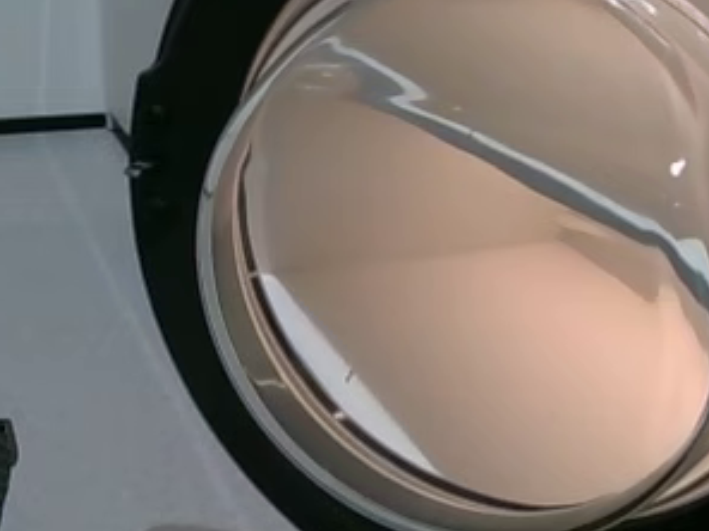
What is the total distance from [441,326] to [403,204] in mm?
59

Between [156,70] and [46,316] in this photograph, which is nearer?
[156,70]

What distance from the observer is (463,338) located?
0.421 metres

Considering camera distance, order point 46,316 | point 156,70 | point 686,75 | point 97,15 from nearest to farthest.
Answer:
point 686,75 → point 156,70 → point 46,316 → point 97,15

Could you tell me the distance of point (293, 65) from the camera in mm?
387

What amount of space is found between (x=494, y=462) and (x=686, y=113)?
172 millimetres

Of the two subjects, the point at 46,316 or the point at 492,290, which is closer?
the point at 492,290

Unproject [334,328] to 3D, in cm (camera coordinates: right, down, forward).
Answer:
(-1.0, 3.1, 45.0)

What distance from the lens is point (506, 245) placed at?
395mm

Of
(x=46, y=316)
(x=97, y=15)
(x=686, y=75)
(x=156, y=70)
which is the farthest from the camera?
(x=97, y=15)

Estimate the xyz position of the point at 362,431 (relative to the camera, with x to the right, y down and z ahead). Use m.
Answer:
(0.004, 0.083, 0.458)

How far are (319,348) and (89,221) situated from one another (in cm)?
107.1

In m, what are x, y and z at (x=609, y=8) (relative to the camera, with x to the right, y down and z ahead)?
(0.092, -0.092, 0.355)

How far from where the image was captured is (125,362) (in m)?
1.087

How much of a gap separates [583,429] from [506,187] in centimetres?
10.9

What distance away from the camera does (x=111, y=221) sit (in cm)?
144.5

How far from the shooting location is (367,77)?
387mm

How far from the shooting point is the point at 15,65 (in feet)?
5.548

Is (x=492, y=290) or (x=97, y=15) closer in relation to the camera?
(x=492, y=290)

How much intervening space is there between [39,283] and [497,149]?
98.7 cm

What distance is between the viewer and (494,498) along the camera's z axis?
429 mm

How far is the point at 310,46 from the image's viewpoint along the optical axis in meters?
0.387

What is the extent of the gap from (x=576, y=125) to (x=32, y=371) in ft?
2.730
